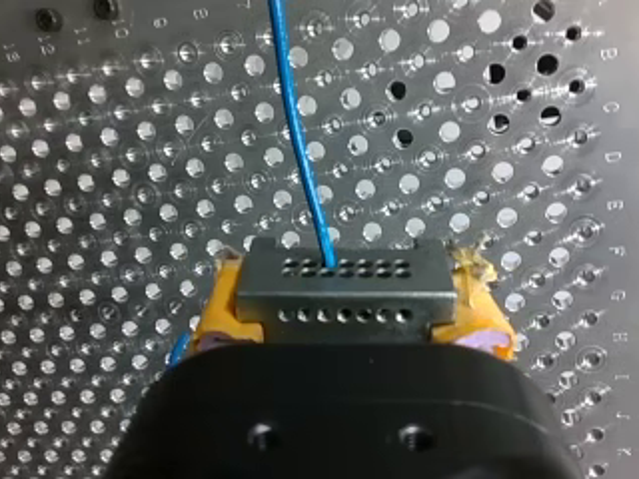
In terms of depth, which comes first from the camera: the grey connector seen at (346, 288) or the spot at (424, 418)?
The spot at (424, 418).
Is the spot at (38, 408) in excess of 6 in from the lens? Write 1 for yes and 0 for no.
1
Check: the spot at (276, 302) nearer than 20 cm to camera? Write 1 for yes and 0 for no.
1
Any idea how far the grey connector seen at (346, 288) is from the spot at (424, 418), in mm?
47 mm.
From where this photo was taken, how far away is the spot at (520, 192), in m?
0.273 m.
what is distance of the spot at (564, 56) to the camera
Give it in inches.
10.0 in.
